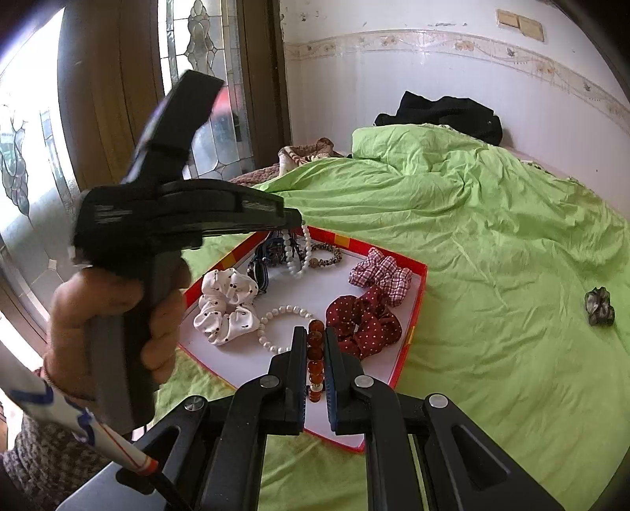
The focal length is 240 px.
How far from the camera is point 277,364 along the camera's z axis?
89 mm

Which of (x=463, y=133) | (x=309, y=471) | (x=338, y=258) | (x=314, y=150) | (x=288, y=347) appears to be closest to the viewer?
(x=309, y=471)

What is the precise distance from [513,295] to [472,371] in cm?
18.1

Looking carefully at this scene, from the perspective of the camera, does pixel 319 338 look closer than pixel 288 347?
Yes

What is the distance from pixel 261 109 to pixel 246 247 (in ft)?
3.01

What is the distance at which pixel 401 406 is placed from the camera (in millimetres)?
65

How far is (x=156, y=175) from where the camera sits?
8.4cm

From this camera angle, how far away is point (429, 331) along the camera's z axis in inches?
10.63

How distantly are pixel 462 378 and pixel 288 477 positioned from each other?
8.20 inches

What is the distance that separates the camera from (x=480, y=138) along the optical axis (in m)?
0.48

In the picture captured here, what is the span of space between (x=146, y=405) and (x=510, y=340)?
0.39 meters

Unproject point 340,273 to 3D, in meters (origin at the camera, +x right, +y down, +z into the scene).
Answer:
(0.041, 0.003, 0.338)

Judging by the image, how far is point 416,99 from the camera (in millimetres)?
572

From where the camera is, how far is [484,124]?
471mm

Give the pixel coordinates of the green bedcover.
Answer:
(492, 243)

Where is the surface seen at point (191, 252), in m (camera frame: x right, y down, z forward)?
(-0.208, -0.033, 0.383)

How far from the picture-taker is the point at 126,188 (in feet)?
0.24

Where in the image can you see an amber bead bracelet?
(315, 354)

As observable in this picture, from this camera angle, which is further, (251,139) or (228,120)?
(251,139)
